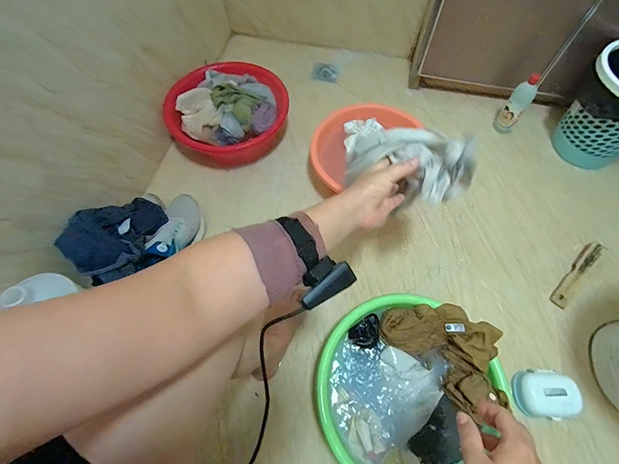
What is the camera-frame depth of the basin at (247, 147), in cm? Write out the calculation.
Edge pixels: (161, 111), (288, 111)
Physical size parallel to the image plane ~ 41.0 cm
Size in pixels = 288 - 161 = 127 px
Focal length ~ 320 px
Distance from the camera = focal length * physical size / size in pixels = 320 * 41.0 / 127 = 103.3 cm
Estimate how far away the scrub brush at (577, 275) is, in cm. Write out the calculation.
Edge pixels: (598, 242), (555, 305)
Physical size parallel to the image plane ~ 19.9 cm
Size in pixels = sqrt((598 - 555)**2 + (305 - 242)**2) = 76 px
Distance from the camera = focal length * physical size / size in pixels = 320 * 19.9 / 76 = 83.8 cm
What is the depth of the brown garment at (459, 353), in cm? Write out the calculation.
Edge pixels: (397, 307), (509, 410)
Physical size parallel to the image plane ~ 31.1 cm
Size in pixels = sqrt((509 - 397)**2 + (410 - 307)**2) = 152 px
Distance from the camera = focal length * physical size / size in pixels = 320 * 31.1 / 152 = 65.5 cm
